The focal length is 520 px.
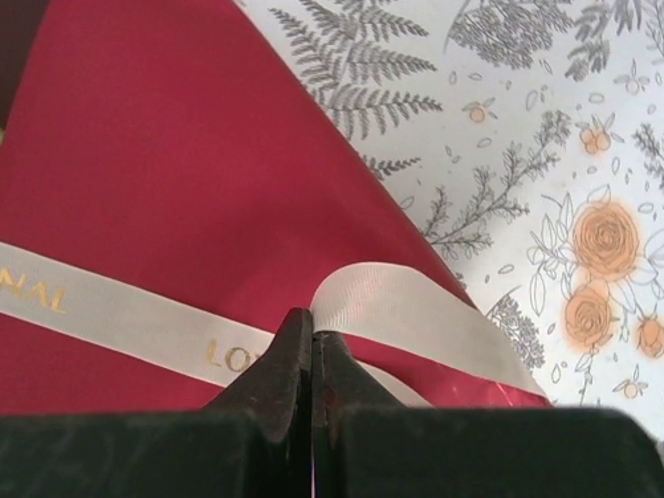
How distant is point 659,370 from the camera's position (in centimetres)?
27.2

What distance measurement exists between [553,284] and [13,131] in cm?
24.8

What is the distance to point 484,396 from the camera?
0.629 ft

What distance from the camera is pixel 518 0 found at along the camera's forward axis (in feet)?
0.893

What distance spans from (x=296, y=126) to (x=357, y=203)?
0.039 meters

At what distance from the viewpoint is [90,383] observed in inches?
7.12

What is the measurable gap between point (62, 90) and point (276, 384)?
15.8cm

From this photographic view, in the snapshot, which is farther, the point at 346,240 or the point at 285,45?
the point at 285,45

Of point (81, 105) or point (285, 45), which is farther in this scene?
point (285, 45)

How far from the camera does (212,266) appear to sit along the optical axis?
19.5 cm

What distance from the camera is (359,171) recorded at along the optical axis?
0.700ft

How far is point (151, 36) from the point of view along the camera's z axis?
195mm

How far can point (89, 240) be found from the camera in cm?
18.8

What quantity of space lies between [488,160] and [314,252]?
0.361 feet

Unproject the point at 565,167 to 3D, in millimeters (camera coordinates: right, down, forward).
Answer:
(119, -41, 269)

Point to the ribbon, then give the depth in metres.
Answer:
(21, 286), 0.182 metres

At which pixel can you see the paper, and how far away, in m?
(180, 138), 0.195 m

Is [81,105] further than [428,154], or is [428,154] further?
[428,154]

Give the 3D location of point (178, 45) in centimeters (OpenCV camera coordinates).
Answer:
(-5.9, -7.8, 19.7)
